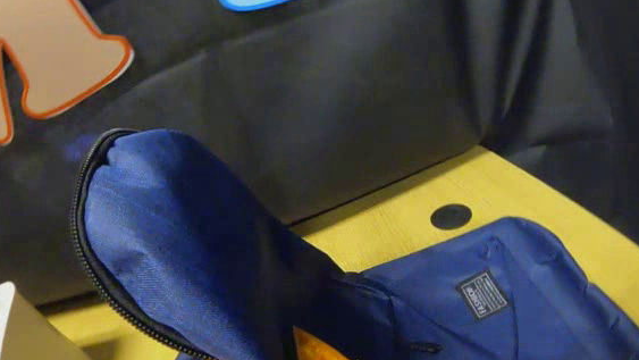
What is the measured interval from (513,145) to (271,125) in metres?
0.402

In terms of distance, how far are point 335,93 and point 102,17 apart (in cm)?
28.4

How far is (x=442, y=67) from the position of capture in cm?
43.8

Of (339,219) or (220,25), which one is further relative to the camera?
(339,219)

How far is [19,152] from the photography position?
12.55 inches

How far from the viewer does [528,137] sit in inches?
20.74

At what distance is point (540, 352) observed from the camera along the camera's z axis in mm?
199

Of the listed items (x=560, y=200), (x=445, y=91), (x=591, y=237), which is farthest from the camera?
(x=445, y=91)

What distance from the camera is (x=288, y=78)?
1.285 feet

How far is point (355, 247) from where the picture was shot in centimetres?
43.3

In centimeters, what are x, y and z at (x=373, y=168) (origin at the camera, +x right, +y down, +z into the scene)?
(7.5, -1.7, 48.9)

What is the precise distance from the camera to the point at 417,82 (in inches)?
17.30

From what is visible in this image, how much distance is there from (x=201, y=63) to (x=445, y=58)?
0.307 m

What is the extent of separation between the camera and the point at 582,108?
1.488 ft

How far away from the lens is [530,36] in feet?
1.410

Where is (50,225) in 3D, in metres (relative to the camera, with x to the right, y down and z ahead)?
(-0.360, 0.071, 0.385)

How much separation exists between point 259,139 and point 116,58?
0.196m

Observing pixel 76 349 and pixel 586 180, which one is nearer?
pixel 76 349

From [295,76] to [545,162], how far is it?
0.445 metres

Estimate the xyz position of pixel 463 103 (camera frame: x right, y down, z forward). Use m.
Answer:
(0.208, -0.122, 0.479)

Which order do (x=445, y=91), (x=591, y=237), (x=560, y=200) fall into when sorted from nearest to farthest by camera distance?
1. (x=591, y=237)
2. (x=560, y=200)
3. (x=445, y=91)

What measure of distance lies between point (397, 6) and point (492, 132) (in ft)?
0.893

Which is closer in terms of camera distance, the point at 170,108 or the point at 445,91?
the point at 170,108
